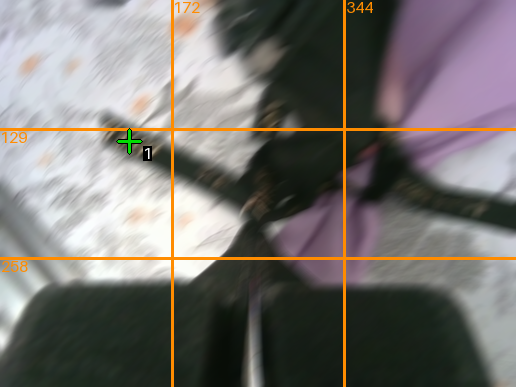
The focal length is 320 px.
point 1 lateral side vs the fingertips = Left.
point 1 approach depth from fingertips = 12.5 centimetres.
